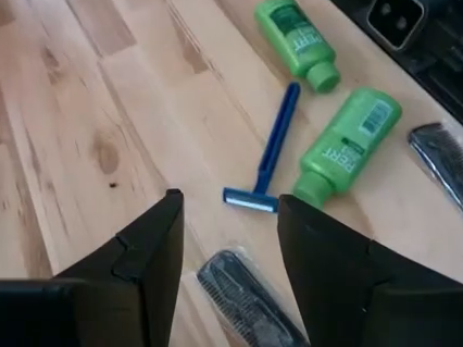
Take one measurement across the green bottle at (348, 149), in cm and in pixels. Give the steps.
True size ~ 3.5 cm
Opposite edges: (324, 132), (365, 162)
Size in pixels = sqrt((365 - 324)**2 + (162 - 132)**2) = 51 px
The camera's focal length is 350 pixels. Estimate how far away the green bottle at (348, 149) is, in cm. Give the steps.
Distance from the camera = focal length * true size / size in pixels = 350 * 3.5 / 51 = 24.0 cm
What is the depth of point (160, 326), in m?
0.072
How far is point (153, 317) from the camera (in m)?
0.066
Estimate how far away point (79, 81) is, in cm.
33.1
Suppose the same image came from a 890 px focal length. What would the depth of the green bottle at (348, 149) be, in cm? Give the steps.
Distance from the camera = focal length * true size / size in pixels = 890 * 3.5 / 51 = 61.1 cm
